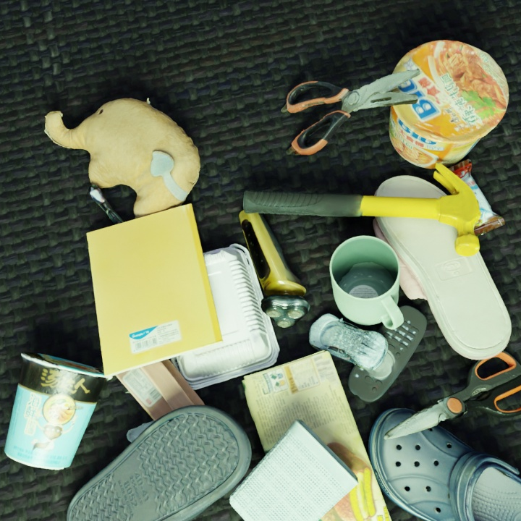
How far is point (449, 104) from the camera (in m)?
0.84
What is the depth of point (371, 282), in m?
0.78
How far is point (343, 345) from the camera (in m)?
0.82
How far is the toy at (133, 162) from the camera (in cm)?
90.2
